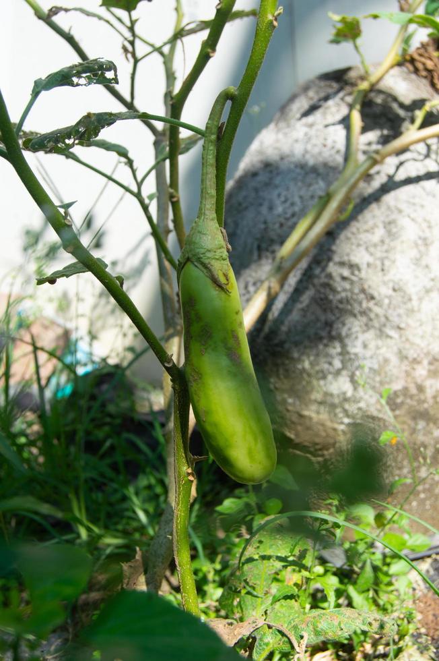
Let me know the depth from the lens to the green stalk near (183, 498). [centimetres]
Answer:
about 68.2 centimetres
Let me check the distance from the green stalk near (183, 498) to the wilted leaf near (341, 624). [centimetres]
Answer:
about 16.6 centimetres
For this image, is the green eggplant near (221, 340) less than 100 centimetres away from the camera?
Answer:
yes
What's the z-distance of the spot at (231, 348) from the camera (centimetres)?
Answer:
about 61.1 centimetres
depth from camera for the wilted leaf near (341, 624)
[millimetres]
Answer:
about 743 millimetres
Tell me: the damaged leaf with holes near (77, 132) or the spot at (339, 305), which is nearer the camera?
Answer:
the damaged leaf with holes near (77, 132)
